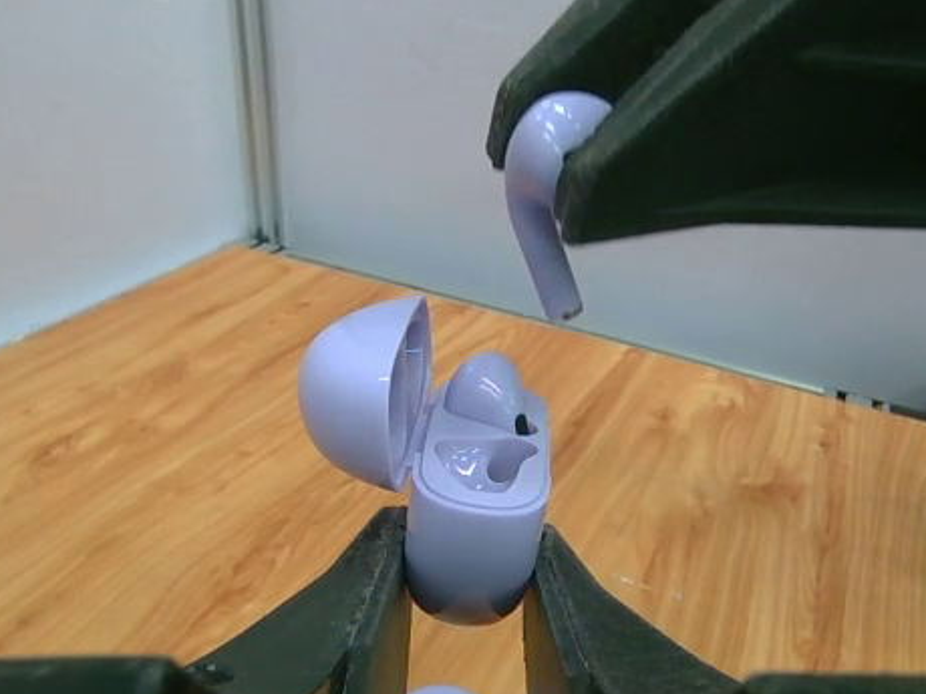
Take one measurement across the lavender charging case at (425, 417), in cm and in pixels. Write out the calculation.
True size ≈ 4.6 cm
Edge pixels: (358, 312), (528, 578)
Size in pixels = √((528 - 358)² + (578 - 312)²) = 316 px
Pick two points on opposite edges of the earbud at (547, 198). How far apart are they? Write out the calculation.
True size ≈ 2.6 cm
Edge pixels: (535, 287), (562, 94)
Size in pixels = √((562 - 535)² + (287 - 94)²) = 195 px
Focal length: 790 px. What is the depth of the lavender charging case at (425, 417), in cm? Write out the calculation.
Distance from the camera = focal length · true size / size in pixels = 790 · 4.6 / 316 = 11.5 cm
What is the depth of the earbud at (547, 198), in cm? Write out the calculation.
Distance from the camera = focal length · true size / size in pixels = 790 · 2.6 / 195 = 10.5 cm
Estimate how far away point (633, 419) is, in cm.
60.3
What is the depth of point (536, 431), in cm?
12.6
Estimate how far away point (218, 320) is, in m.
0.70
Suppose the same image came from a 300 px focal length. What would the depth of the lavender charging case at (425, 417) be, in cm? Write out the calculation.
Distance from the camera = focal length · true size / size in pixels = 300 · 4.6 / 316 = 4.4 cm
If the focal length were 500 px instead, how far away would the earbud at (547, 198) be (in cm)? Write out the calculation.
Distance from the camera = focal length · true size / size in pixels = 500 · 2.6 / 195 = 6.7 cm
